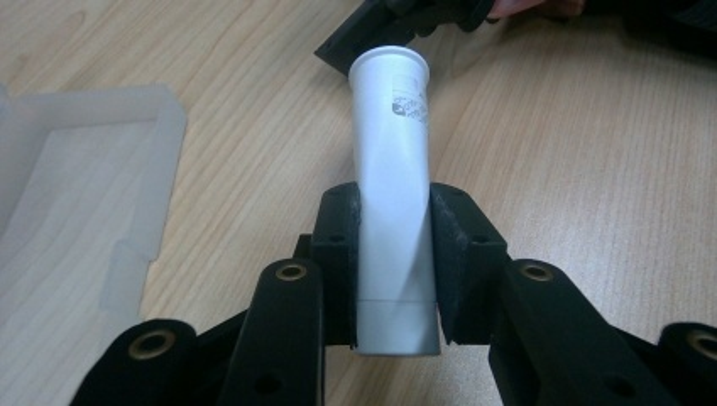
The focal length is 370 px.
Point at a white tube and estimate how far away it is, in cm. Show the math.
Pixel: (389, 203)
Opposite edges: (386, 46), (398, 354)
Size in the image = √((398 − 386)² + (354 − 46)²) = 308 px
Physical size ≈ 7.6 cm
Depth = focal length × physical size ÷ size in the image = 370 × 7.6 ÷ 308 = 9.1 cm
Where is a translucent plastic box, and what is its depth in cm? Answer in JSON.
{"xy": [76, 185], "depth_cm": 15.9}
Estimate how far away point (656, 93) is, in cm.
16.2
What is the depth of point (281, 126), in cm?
16.7
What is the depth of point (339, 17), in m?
0.200
